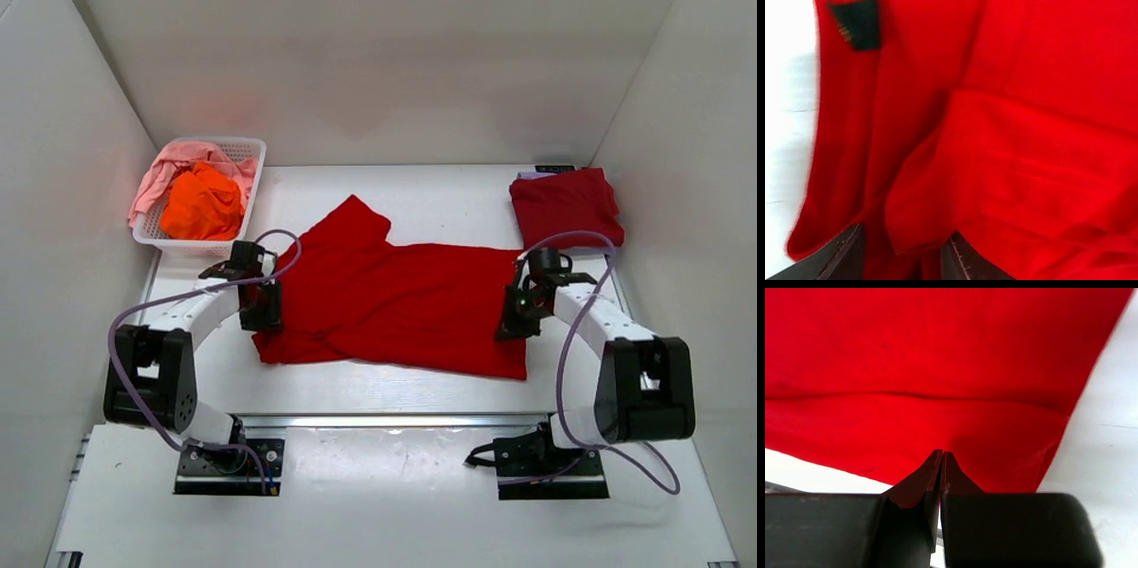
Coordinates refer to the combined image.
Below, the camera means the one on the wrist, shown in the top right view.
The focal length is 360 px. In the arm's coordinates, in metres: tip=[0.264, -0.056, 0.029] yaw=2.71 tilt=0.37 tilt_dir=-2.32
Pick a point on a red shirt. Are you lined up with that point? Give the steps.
Red shirt: pixel (1059, 153)
Where the gripper would land: (900, 233)
Gap right in the image ≈ 0.067 m
Gap up in the image ≈ 0.027 m
Image right, in the arm's axes = (cos(yaw), sin(yaw)) = (cos(2.71), sin(2.71)) = (-0.908, 0.418)
Image up, in the arm's axes = (-sin(yaw), cos(yaw)) = (-0.418, -0.908)
Move = gap right × image right + gap up × image up = 0.067 × (-0.908, 0.418) + 0.027 × (-0.418, -0.908) = (-0.072, 0.003) m
Target = tip + move = (0.264, -0.056) + (-0.072, 0.003) = (0.192, -0.053) m
Distance to move = √((-0.072)² + 0.003²) = 0.072 m
Lined up (within 0.02 m)? 0.072 ≥ 0.02, so no
